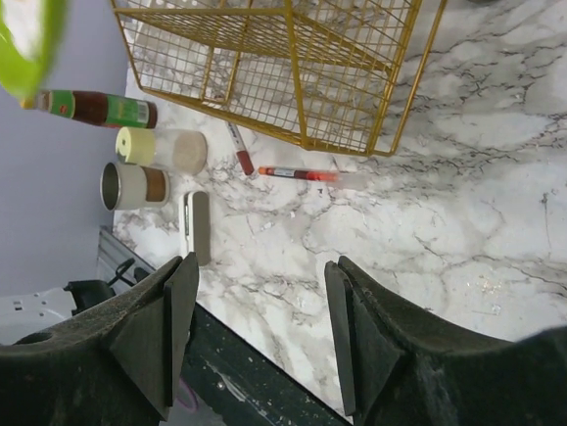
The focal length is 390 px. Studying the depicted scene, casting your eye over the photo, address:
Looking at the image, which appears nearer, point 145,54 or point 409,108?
point 409,108

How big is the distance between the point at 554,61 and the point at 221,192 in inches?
14.87

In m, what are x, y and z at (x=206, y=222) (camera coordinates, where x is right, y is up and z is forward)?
(-0.107, -0.014, 0.530)

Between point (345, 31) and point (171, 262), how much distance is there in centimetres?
31.0

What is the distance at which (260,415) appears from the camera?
0.465 metres

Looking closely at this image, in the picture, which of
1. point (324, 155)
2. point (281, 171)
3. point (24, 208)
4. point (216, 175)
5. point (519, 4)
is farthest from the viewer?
point (24, 208)

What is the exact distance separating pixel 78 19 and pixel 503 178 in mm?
753

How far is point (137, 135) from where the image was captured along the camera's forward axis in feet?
1.551

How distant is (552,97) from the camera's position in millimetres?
254

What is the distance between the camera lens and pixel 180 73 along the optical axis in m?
0.584

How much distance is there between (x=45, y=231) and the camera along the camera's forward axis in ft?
2.467

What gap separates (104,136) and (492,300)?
0.751 m

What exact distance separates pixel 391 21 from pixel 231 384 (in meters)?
0.459

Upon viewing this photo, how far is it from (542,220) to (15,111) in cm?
78.6

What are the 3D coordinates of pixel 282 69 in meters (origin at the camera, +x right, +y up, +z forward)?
(-0.001, 0.162, 0.431)

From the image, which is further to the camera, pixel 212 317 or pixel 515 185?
pixel 212 317

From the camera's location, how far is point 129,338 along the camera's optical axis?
8.0 centimetres

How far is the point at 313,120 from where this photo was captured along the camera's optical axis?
40.1cm

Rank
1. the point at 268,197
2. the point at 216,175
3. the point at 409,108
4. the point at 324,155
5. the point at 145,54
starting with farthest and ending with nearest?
the point at 145,54, the point at 216,175, the point at 268,197, the point at 324,155, the point at 409,108

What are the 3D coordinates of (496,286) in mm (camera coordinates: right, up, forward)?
(155, -54, 280)

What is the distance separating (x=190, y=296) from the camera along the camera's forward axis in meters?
0.136

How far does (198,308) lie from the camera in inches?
22.06

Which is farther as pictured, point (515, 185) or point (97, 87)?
point (97, 87)
